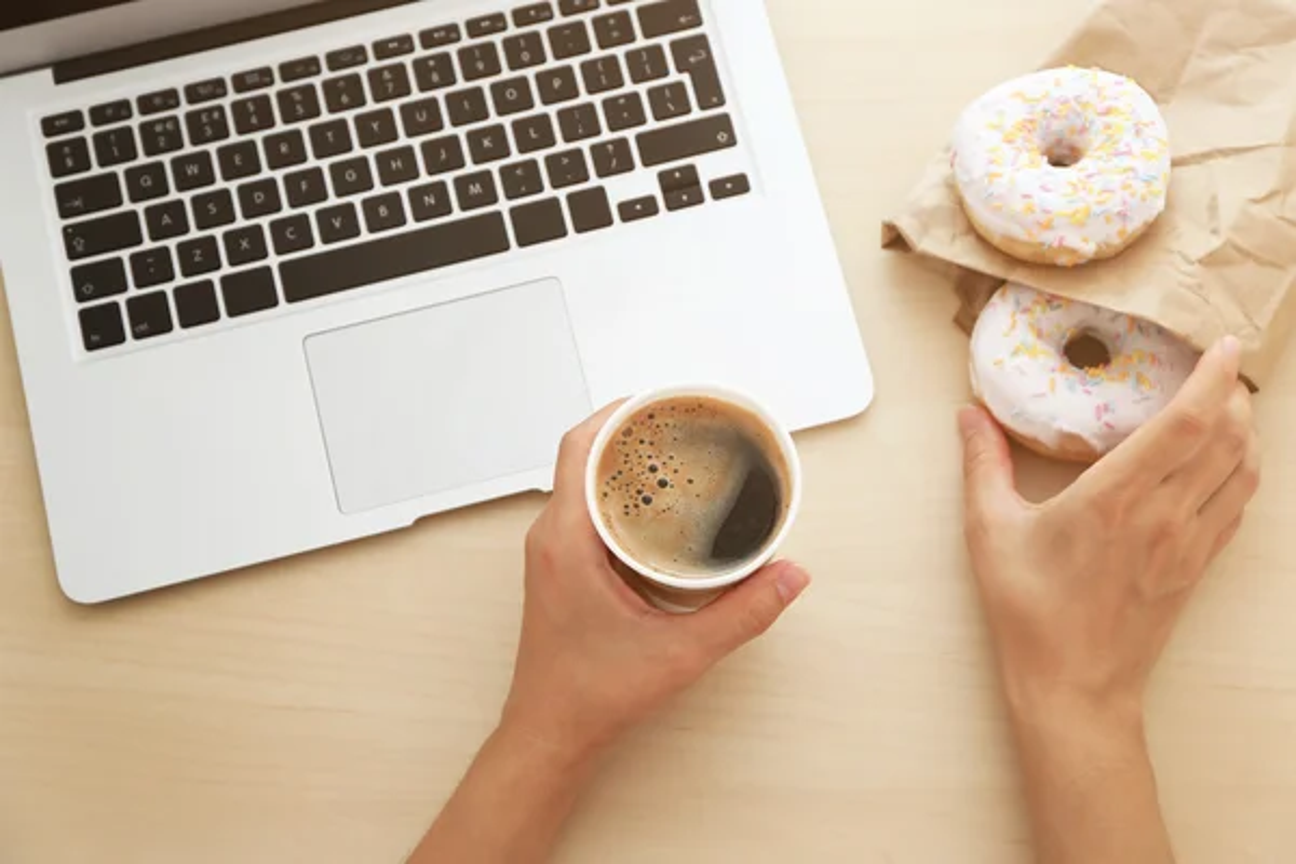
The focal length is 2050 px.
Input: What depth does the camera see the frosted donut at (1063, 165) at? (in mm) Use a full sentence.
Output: The camera is separated from the frosted donut at (1063, 165) by 827 mm.
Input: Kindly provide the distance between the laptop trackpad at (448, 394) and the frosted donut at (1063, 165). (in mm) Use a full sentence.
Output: The real-world distance between the laptop trackpad at (448, 394) and the frosted donut at (1063, 165) is approximately 265 mm.
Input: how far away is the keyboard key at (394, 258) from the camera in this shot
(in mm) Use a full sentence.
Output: The distance between the lens and the keyboard key at (394, 258) is 828 mm.
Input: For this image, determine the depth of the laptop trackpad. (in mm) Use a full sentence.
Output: In this image, the depth of the laptop trackpad is roughly 821 mm.
